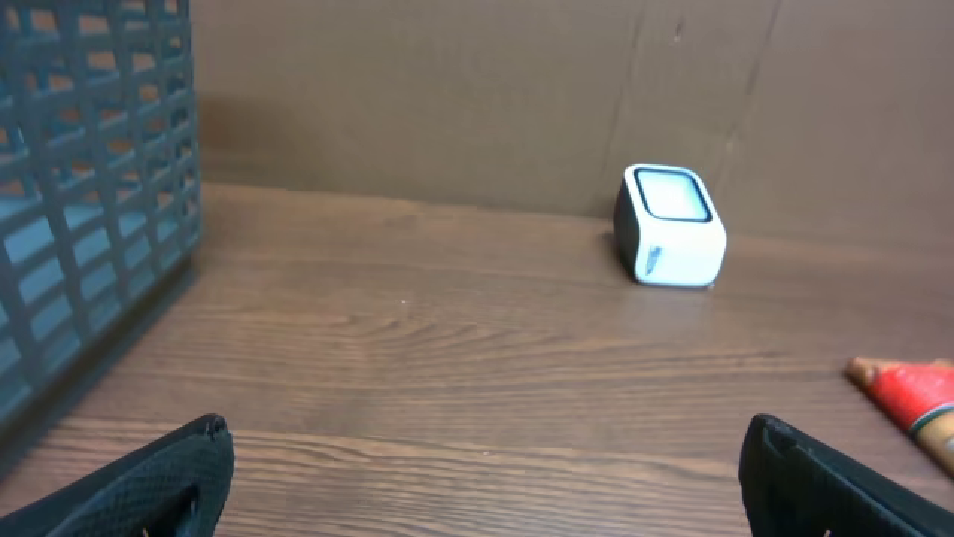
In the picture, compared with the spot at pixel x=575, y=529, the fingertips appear higher.
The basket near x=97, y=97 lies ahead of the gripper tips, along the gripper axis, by 0.20 metres.
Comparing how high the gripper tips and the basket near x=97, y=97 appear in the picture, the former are lower.
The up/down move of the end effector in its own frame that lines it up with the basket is 0.04 metres up.
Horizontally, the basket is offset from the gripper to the left.
